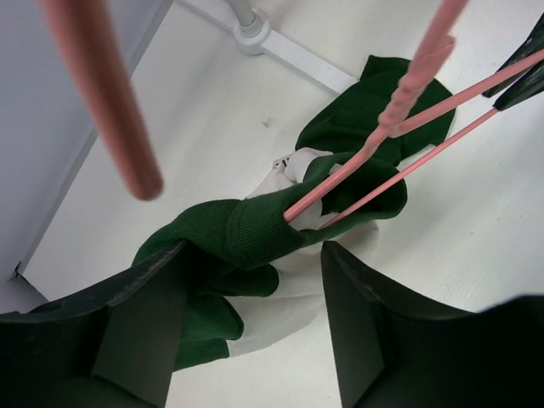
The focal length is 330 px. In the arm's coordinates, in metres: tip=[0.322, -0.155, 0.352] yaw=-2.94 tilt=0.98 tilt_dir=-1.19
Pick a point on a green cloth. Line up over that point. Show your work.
Green cloth: pixel (244, 234)
Spot straight below the gripper: (256, 247)
Offset right in the image ≈ 0.000 m
Offset up in the image ≈ 0.006 m
Image right, in the arm's axes = (cos(yaw), sin(yaw)) = (cos(-2.94), sin(-2.94)) = (-0.980, -0.200)
Image up, in the arm's axes = (-sin(yaw), cos(yaw)) = (0.200, -0.980)
Move = offset right × image right + offset up × image up = 0.000 × (-0.980, -0.200) + 0.006 × (0.200, -0.980) = (0.001, -0.006) m
New position = tip + move = (0.322, -0.155) + (0.001, -0.006) = (0.323, -0.161) m
Length of the move = √(0.001² + (-0.006)²) = 0.006 m
Lined up to begin with (within 0.02 m)? 0.006 < 0.02, so yes
